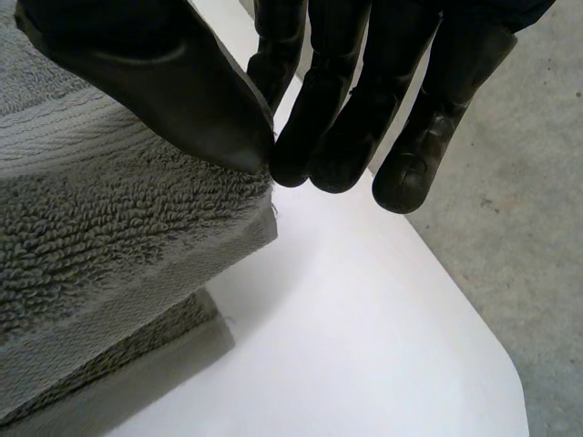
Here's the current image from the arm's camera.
- How much distance separates the camera from the spot at pixel 559,223 in cm? Tell me briefly.
- Estimated at 47.2 centimeters.
- please estimate depth for the spot at pixel 503,113
In cm, please. Tell me briefly.
- 47.2 centimeters from the camera.
- How far is the spot at pixel 524,259 from me, looking through this camera in cm? Tell me briefly.
- Around 50.3 centimeters.
- How far do you reckon the spot at pixel 503,113 is from the spot at pixel 524,259 in cm? Tell me briefly.
- Somewhere around 20.7 centimeters.
- Say the depth of the spot at pixel 505,157. In cm, please. Tell me briefly.
- The spot at pixel 505,157 sits about 48.4 centimeters away.
- How far away does the spot at pixel 573,172 sit from the point where this was shot in cm? Tell me briefly.
- About 45.2 centimeters.
